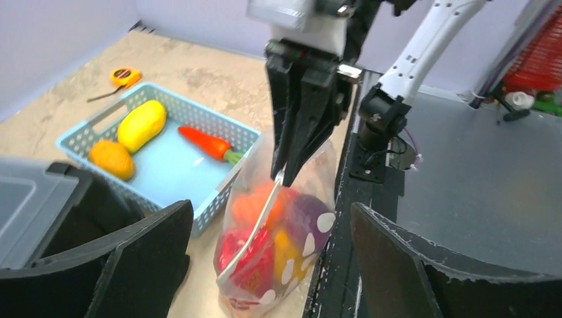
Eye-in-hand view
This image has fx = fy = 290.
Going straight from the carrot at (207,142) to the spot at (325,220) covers 316 millimetres.
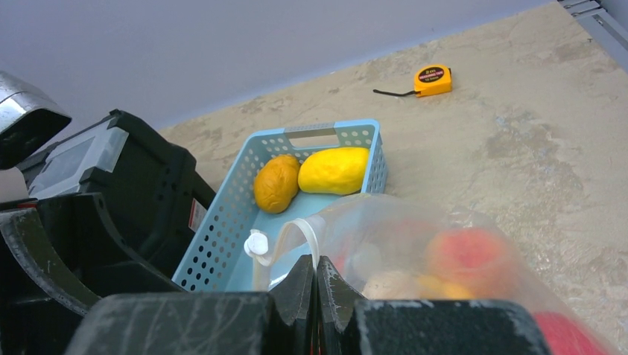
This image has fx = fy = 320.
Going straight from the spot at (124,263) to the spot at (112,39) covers 668 millimetres.
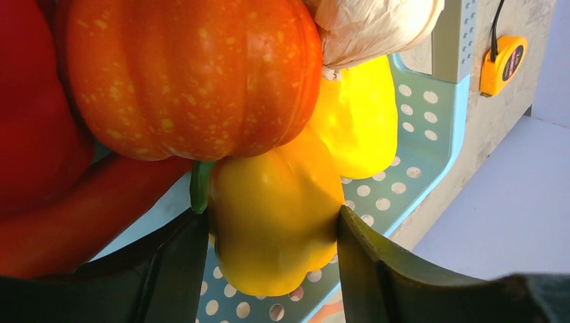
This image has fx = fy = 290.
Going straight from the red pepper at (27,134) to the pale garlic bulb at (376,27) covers 94 millimetres.
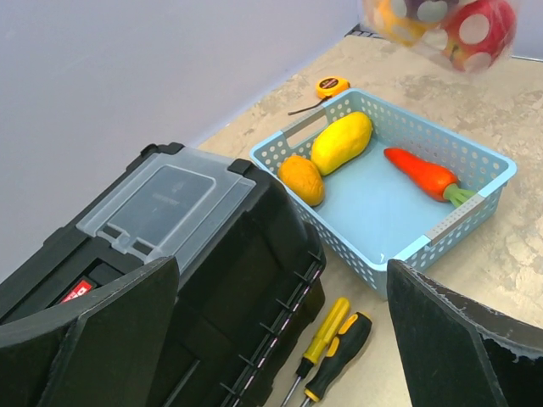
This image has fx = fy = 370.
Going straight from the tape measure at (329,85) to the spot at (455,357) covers 715 millimetres.
